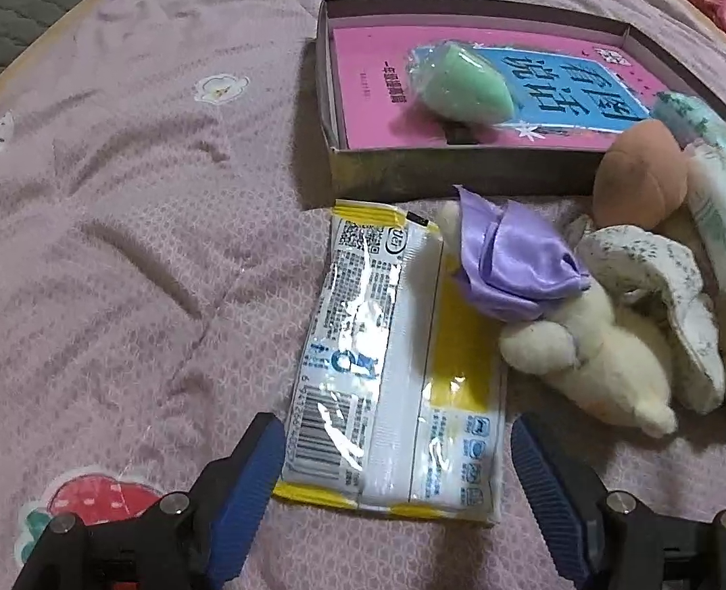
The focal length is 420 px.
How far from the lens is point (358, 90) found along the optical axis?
233 millimetres

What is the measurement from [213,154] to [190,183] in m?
0.027

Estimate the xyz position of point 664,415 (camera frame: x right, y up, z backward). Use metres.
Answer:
(0.093, -0.037, -0.100)

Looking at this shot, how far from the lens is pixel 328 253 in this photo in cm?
16.1

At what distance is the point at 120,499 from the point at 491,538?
0.430 feet

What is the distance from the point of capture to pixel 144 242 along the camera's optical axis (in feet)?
0.520

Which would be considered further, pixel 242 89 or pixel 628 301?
pixel 242 89

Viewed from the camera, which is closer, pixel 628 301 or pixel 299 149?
pixel 628 301

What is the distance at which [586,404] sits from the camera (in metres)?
0.116

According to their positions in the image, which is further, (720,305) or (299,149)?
(299,149)

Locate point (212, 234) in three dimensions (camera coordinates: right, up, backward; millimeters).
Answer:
(-63, 25, -166)

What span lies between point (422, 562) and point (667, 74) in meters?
0.405

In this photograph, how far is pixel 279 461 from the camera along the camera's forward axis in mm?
109

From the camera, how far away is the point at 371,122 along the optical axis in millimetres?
212

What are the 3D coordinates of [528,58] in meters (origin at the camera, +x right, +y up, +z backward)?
(0.124, 0.186, -0.266)

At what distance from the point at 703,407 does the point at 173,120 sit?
0.986 feet

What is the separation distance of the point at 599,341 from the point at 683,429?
0.069 m

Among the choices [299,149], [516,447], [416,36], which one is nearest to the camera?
[516,447]

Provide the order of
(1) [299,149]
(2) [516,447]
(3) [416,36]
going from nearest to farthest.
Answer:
(2) [516,447] < (1) [299,149] < (3) [416,36]

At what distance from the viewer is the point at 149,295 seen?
15.7 cm

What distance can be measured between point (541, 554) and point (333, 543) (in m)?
0.071

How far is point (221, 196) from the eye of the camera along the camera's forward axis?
0.183m

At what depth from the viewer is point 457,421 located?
12.7cm
